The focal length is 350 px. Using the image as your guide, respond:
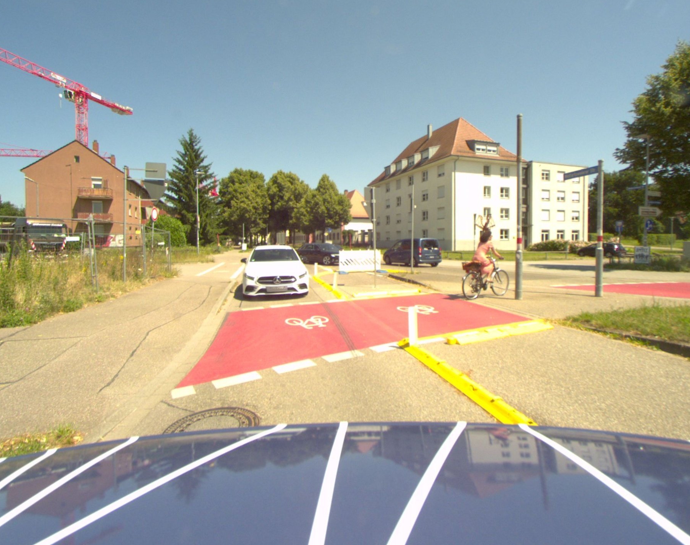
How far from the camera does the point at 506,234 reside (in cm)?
4525

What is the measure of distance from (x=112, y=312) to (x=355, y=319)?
5.51 meters

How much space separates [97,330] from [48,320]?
44.5 inches

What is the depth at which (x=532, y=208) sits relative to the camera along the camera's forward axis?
4656 cm

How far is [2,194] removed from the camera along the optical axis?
6141 cm

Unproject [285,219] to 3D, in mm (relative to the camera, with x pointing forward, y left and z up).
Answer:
(76345, 13090, 11900)

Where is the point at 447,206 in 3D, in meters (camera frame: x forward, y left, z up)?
(43.17, -12.77, 8.35)

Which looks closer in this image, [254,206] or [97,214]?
[97,214]

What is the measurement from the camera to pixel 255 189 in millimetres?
68736

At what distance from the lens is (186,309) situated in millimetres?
8338

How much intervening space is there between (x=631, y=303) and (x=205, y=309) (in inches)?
420

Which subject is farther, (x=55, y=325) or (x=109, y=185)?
(x=109, y=185)

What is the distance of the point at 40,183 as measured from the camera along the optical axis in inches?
1477

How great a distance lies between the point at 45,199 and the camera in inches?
1489

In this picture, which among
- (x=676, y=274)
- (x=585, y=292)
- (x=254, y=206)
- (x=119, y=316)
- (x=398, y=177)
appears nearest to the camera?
(x=119, y=316)

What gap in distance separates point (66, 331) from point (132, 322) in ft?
3.44

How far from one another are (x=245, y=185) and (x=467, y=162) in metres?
47.7

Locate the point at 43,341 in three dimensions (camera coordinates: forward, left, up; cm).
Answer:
(586, 499, -113)

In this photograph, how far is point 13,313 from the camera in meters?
6.28

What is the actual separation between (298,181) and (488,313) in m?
64.8

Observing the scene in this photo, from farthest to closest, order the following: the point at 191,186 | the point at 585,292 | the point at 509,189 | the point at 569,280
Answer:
1. the point at 191,186
2. the point at 509,189
3. the point at 569,280
4. the point at 585,292

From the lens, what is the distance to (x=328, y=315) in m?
7.87

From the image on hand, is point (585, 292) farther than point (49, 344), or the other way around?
point (585, 292)
